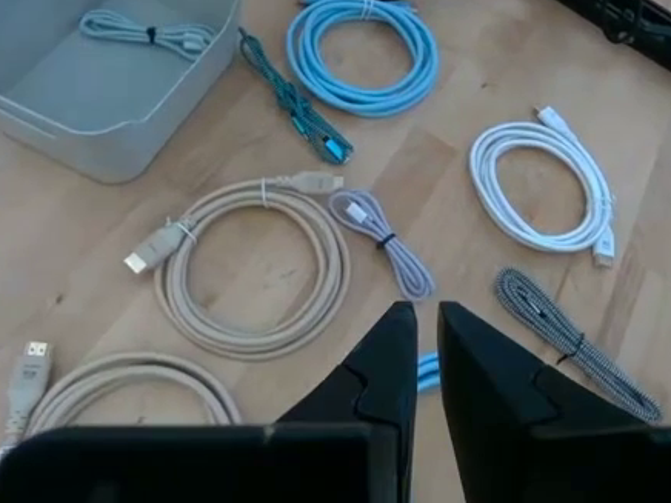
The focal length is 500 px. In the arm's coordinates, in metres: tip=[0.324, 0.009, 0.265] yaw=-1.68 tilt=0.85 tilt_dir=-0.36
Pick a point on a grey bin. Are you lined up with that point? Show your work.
Grey bin: pixel (68, 80)
Going straight down, the gripper lands at: (283, 428)
Error right in the image ≈ -0.202 m
Error up in the image ≈ 0.263 m
Image right, in the arm's axes = (cos(yaw), sin(yaw)) = (cos(-1.68), sin(-1.68)) = (-0.109, -0.994)
Image up, in the arm's axes = (-sin(yaw), cos(yaw)) = (0.994, -0.109)
Move = error right × image right + error up × image up = -0.202 × (-0.109, -0.994) + 0.263 × (0.994, -0.109) = (0.283, 0.172) m
New position = tip + move = (0.324, 0.009) + (0.283, 0.172) = (0.607, 0.181) m
Distance to move = √(0.283² + 0.172²) = 0.331 m
Lined up (within 0.02 m)? 0.331 ≥ 0.02, so no
